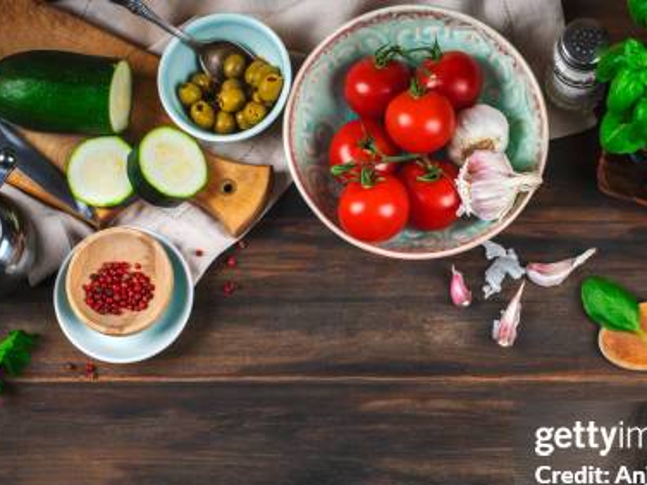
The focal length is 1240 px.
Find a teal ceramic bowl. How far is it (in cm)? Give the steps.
Position in the image: (131, 341)
Edges: (66, 337), (191, 300)
Span in pixels = sqrt((191 - 66)^2 + (337 - 300)^2) = 130 px
Physical span ≈ 11.3 cm
Distance from the camera = focal length * physical span / span in pixels = 1240 * 11.3 / 130 = 107.8 cm
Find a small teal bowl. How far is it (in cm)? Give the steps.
Position in the image: (188, 66)
Edges: (160, 98), (279, 38)
Span in pixels = sqrt((279 - 160)^2 + (98 - 38)^2) = 133 px
Physical span ≈ 11.4 cm
Distance from the camera = focal length * physical span / span in pixels = 1240 * 11.4 / 133 = 106.3 cm
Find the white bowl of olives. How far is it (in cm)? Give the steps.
Position in the image: (233, 86)
Edges: (164, 109), (286, 52)
Span in pixels = sqrt((286 - 164)^2 + (109 - 52)^2) = 135 px
Physical span ≈ 11.4 cm
Distance from the camera = focal length * physical span / span in pixels = 1240 * 11.4 / 135 = 104.7 cm
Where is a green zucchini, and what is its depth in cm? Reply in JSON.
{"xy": [61, 92], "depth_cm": 103.2}
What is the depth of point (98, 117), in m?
1.042
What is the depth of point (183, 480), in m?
1.090
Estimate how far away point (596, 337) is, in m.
1.077
